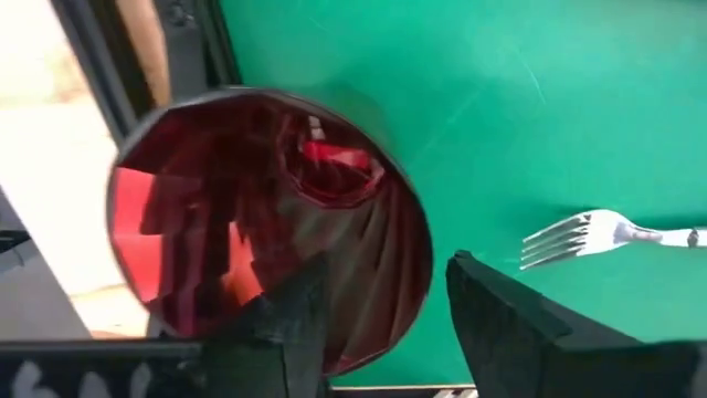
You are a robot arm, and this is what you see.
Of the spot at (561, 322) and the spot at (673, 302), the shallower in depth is the spot at (561, 322).
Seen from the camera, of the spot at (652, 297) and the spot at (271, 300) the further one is the spot at (652, 297).
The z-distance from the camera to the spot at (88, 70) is 0.22 metres.
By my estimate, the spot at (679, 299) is 0.27 metres from the camera.
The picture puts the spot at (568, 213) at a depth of 0.25 metres.
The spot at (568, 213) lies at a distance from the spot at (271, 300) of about 0.24 metres.
